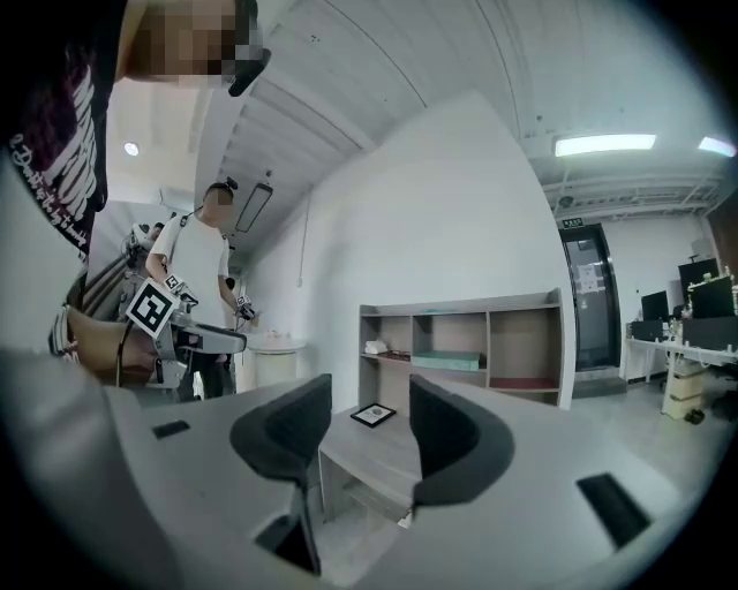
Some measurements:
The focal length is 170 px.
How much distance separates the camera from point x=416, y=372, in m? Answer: 0.8 meters
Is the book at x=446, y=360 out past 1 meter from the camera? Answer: no
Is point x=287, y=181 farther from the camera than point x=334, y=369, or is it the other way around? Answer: point x=287, y=181
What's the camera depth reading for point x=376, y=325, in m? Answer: 1.0 meters
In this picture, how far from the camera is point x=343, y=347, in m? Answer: 1.2 meters
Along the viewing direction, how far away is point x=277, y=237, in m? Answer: 2.6 meters
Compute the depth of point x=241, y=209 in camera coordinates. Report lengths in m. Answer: 2.1 meters
